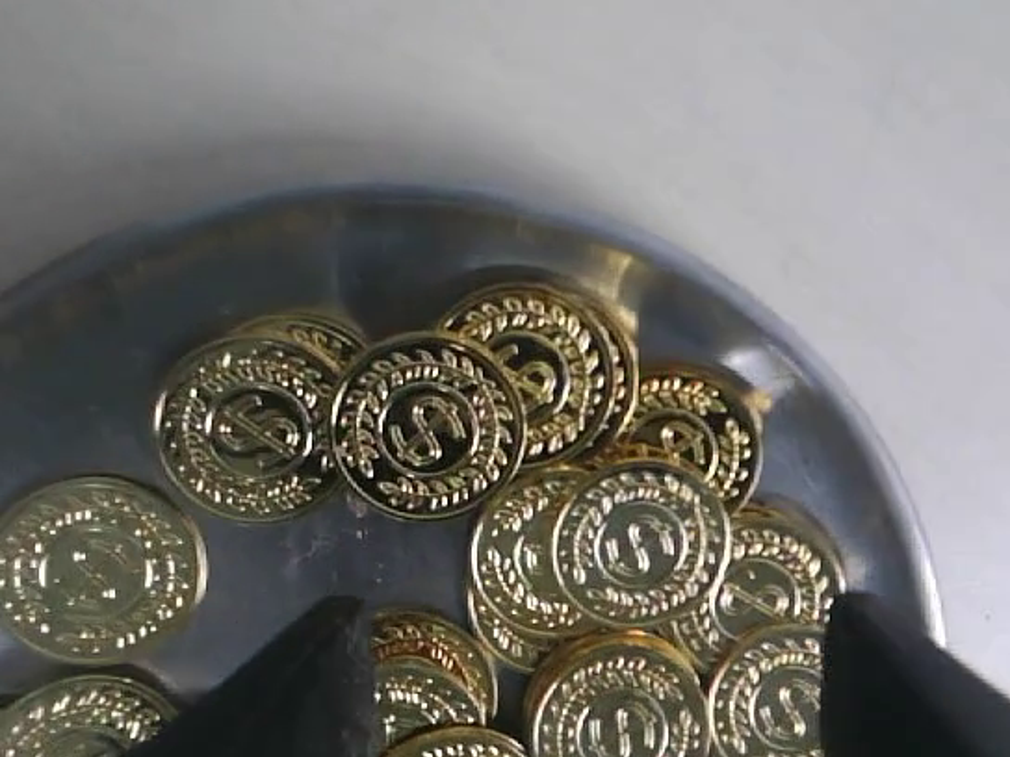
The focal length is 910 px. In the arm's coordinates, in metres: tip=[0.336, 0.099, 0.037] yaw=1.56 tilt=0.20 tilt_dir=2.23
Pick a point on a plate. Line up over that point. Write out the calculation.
Plate: at (93, 333)
Where the gripper would land: (555, 538)
Gap right in the picture: about -0.076 m
Gap up in the picture: about 0.036 m
Picture right, in the arm's axes = (cos(yaw), sin(yaw)) = (cos(1.56), sin(1.56)) = (0.011, 1.000)
Picture up, in the arm's axes = (-sin(yaw), cos(yaw)) = (-1.000, 0.011)
Move = gap right * picture right + gap up * picture up = -0.076 * (0.011, 1.000) + 0.036 * (-1.000, 0.011) = (-0.037, -0.076) m
New position = tip + move = (0.336, 0.099) + (-0.037, -0.076) = (0.299, 0.023) m
Length of the move = sqrt((-0.037)^2 + (-0.076)^2) = 0.085 m
Lined up before the move (within 0.02 m)? 0.085 >= 0.02, so no
